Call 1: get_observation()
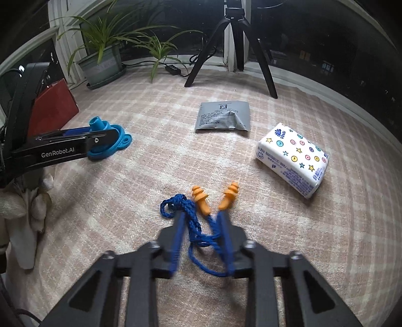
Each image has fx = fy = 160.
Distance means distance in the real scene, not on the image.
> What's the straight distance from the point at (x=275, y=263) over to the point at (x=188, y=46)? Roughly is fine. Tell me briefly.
The point at (x=275, y=263) and the point at (x=188, y=46) are 20in apart.
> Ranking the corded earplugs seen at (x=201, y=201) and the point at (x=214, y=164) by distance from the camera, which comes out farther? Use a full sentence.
Seen from the camera, of the corded earplugs seen at (x=201, y=201) and the point at (x=214, y=164) the further one is the point at (x=214, y=164).
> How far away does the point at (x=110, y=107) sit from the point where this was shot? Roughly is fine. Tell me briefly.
The point at (x=110, y=107) lies at roughly 10in from the camera.
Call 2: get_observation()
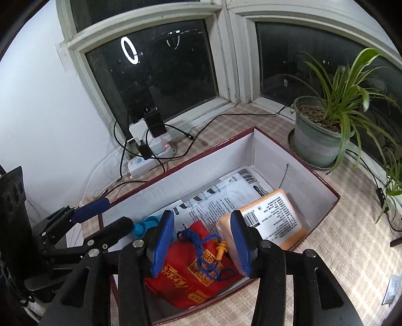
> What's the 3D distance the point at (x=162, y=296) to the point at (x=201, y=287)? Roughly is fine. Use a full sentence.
distance from the point at (x=162, y=296) to the point at (x=201, y=287) is roughly 2in
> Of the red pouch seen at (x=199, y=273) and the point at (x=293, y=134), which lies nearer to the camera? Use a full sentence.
From the camera's viewpoint, the closer of the red pouch seen at (x=199, y=273) and the point at (x=293, y=134) is the red pouch seen at (x=199, y=273).
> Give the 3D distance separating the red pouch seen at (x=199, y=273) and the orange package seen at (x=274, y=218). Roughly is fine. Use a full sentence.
The vector from the red pouch seen at (x=199, y=273) to the orange package seen at (x=274, y=218) has a length of 5in.
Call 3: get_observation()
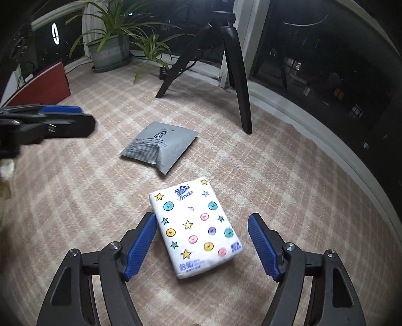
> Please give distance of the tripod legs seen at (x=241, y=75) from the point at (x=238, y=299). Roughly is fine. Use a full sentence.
The straight-line distance between the tripod legs seen at (x=241, y=75) and the point at (x=238, y=299) is 10in.
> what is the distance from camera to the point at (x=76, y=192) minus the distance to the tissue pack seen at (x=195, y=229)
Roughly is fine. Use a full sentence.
Subtracting the depth of the tissue pack seen at (x=195, y=229) from that of the point at (x=76, y=192) gives 1in.
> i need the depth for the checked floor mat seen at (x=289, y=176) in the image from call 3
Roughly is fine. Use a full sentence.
From where the picture was taken, the checked floor mat seen at (x=289, y=176) in the image from call 3 is about 7in away.
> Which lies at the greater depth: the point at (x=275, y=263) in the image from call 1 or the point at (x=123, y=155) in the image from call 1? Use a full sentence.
Of the pair the point at (x=275, y=263) in the image from call 1 and the point at (x=123, y=155) in the image from call 1, the one farther out is the point at (x=123, y=155) in the image from call 1.
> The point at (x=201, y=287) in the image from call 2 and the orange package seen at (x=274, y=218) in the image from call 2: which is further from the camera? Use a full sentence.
Depth comparison of the point at (x=201, y=287) in the image from call 2 and the orange package seen at (x=274, y=218) in the image from call 2: the farther is the orange package seen at (x=274, y=218) in the image from call 2.
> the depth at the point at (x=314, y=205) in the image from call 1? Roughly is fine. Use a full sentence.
The z-distance from the camera to the point at (x=314, y=205) in the image from call 1 is 5in.
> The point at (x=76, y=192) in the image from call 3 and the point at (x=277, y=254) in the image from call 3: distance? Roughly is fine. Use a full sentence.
Between the point at (x=76, y=192) in the image from call 3 and the point at (x=277, y=254) in the image from call 3, the distance is 8in.
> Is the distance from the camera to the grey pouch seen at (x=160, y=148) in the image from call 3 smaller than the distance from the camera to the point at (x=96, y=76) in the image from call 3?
yes
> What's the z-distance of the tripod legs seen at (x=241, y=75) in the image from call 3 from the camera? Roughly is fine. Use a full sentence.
Along the camera's viewing axis, the tripod legs seen at (x=241, y=75) in the image from call 3 is 7in out.
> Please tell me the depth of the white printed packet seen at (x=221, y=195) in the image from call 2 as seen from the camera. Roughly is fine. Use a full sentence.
The white printed packet seen at (x=221, y=195) in the image from call 2 appears at a camera distance of 10in.
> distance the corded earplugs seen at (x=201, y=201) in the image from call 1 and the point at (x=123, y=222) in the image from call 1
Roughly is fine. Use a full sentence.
distance from the corded earplugs seen at (x=201, y=201) in the image from call 1 to the point at (x=123, y=222) in the image from call 1 is roughly 3in
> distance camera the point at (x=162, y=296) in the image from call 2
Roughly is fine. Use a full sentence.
The point at (x=162, y=296) in the image from call 2 appears at a camera distance of 6in.
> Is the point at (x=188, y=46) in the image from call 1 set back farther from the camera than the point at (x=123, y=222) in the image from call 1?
yes
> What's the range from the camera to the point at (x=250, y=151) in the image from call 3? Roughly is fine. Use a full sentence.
The point at (x=250, y=151) in the image from call 3 is at a depth of 8in.
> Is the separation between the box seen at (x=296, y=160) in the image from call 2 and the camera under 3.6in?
no
